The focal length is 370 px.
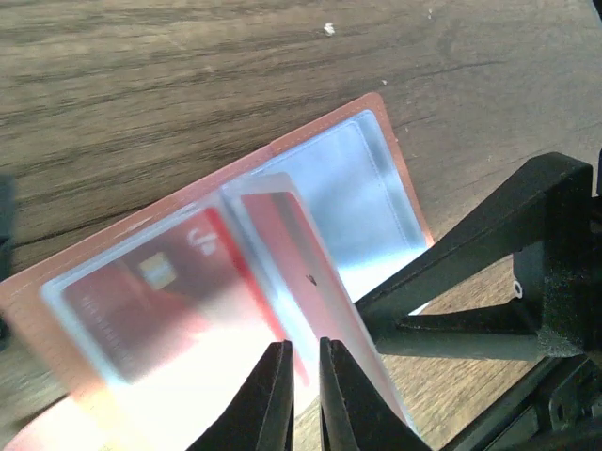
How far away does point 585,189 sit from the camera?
97 mm

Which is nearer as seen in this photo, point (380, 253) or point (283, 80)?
point (283, 80)

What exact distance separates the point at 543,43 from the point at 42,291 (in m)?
0.29

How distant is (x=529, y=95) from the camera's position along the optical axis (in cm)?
22.4

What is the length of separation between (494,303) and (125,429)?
0.659ft

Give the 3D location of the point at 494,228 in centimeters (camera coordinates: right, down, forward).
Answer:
(5.1, 0.0, 9.9)

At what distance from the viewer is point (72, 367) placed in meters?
0.12

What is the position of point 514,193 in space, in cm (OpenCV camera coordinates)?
(5.9, -1.0, 10.3)

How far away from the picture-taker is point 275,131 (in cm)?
14.8

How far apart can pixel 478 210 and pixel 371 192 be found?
0.07m

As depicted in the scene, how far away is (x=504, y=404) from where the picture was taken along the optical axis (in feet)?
0.75

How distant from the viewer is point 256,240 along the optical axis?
0.14 meters

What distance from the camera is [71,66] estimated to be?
0.377 feet

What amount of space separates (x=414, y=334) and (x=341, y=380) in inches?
1.97

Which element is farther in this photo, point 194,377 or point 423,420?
point 423,420

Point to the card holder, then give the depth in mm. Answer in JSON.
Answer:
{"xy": [376, 189], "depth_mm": 172}

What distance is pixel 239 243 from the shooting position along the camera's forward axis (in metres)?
0.14

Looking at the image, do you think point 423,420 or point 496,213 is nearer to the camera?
point 496,213
